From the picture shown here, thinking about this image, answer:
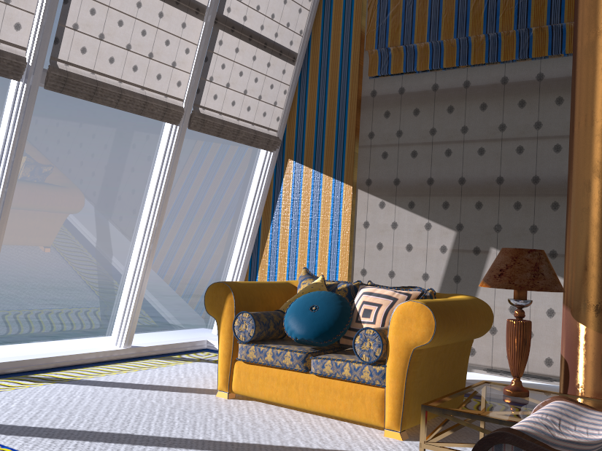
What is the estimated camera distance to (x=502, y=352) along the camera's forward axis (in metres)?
5.61

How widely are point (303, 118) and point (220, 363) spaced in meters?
3.21

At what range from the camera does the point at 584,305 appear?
11.8 feet

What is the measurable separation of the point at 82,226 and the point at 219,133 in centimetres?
2325

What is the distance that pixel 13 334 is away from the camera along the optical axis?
26.5 meters

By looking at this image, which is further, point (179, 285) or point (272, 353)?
point (179, 285)

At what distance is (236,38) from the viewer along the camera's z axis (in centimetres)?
614

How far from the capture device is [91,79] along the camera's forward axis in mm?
4995

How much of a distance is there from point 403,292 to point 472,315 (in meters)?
0.48

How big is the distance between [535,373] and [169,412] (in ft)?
10.2

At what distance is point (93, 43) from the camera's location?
4.95m

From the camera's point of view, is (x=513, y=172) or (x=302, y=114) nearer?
(x=513, y=172)

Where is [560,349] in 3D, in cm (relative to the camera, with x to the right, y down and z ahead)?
(215, 103, 535)

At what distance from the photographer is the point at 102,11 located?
4.94m

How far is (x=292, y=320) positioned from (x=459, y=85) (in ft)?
9.78

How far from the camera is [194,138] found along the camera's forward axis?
3096 centimetres

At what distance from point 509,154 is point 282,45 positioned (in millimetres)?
2581

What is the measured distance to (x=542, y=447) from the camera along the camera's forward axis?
1.99 meters

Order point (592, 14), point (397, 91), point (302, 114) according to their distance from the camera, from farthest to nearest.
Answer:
point (302, 114) > point (397, 91) > point (592, 14)

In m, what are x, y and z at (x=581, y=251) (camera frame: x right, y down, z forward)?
(1.59, 0.14, 3.65)

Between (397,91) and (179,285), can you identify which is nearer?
(397,91)

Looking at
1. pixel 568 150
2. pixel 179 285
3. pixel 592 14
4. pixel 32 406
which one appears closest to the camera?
pixel 592 14

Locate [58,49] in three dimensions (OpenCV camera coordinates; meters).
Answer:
(-1.77, -1.29, 4.74)
